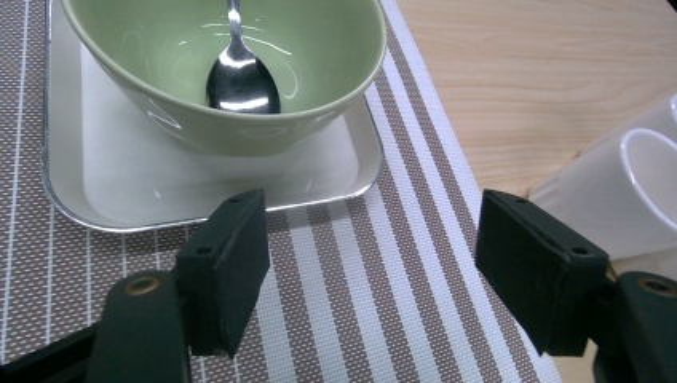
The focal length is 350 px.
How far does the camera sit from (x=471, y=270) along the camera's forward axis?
198 millimetres

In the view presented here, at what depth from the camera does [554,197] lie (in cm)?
20.7

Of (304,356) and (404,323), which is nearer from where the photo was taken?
(304,356)

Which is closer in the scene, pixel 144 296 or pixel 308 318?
pixel 144 296

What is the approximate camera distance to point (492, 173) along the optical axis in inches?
9.28

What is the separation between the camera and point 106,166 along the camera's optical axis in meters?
0.158

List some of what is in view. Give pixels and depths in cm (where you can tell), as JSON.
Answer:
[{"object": "bowl", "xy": [240, 120], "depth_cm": 11.4}, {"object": "tray", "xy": [203, 209]}, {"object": "spoon", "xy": [240, 75], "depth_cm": 16.4}]

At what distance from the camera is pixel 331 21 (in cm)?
18.1

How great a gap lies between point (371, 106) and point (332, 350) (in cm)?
14.8

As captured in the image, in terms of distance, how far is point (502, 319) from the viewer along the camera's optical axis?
7.52 inches

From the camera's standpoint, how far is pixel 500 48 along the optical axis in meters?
0.302

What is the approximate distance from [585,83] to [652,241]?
208mm

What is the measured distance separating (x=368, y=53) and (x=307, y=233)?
3.62 inches

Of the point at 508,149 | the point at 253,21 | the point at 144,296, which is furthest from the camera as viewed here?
the point at 508,149

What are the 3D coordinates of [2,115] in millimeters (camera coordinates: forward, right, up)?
(155, -152, 34)

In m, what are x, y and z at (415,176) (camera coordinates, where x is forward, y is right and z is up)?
(0.214, 0.047, 0.009)

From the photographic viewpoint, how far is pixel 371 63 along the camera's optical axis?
0.151 meters

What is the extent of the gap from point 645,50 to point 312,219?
18.00 inches
